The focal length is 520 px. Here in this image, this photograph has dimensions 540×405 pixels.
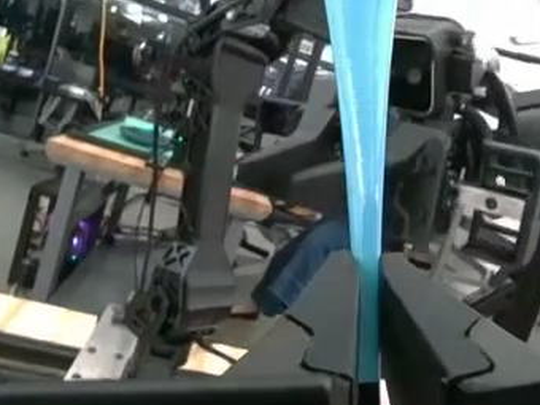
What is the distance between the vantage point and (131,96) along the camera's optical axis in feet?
14.265

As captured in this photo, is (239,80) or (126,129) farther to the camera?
(126,129)

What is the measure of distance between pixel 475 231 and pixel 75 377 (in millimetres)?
443

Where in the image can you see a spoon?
(356, 102)

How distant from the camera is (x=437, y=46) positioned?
0.259 m

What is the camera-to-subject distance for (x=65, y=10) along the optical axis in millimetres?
4138

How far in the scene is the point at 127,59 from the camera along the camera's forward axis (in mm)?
4315

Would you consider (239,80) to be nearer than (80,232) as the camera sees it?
Yes

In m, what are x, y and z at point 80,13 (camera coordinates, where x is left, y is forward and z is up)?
(1.493, 4.177, 1.502)

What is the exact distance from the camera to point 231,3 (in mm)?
492

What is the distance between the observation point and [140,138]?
7.018ft

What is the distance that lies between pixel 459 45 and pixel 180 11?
4.438 metres

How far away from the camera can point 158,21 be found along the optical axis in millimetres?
4326

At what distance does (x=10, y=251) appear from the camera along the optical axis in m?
2.684

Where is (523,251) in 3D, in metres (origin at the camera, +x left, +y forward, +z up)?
(-0.120, 0.233, -0.023)

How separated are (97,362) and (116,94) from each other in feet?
13.285

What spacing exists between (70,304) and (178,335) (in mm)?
1648

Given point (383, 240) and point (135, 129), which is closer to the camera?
point (383, 240)
